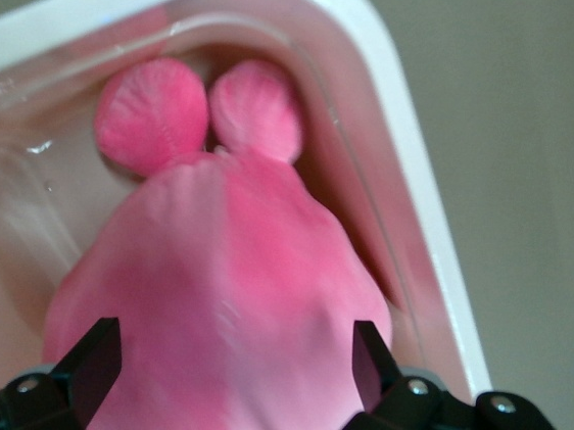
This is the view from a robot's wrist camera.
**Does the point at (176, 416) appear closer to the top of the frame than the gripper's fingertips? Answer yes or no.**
No.

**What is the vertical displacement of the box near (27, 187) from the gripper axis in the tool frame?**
Viewed through the wrist-mounted camera, the box near (27, 187) is displaced vertically from the gripper's boresight by 0.05 meters up.

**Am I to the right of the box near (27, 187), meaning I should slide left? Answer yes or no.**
Yes.

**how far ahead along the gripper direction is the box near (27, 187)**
Along where the gripper points, the separation between its tips and the box near (27, 187) is 0.09 meters.

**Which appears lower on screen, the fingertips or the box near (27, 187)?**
In the shot, the fingertips appear lower than the box near (27, 187).

